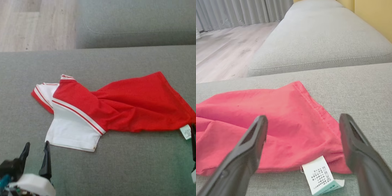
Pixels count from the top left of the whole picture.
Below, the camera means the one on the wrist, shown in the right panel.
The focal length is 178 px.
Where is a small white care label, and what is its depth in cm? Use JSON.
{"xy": [320, 174], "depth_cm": 17.7}
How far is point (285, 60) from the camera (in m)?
0.61
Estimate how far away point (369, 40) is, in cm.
63.3
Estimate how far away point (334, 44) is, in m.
0.63
